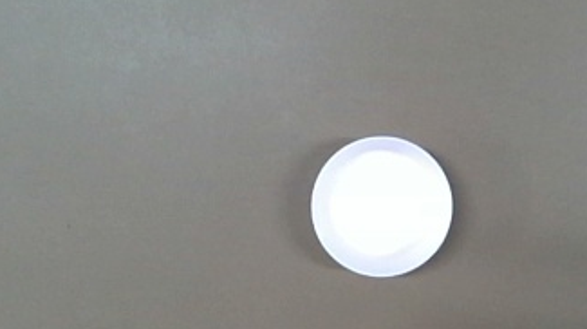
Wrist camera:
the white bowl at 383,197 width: 12.5 centimetres
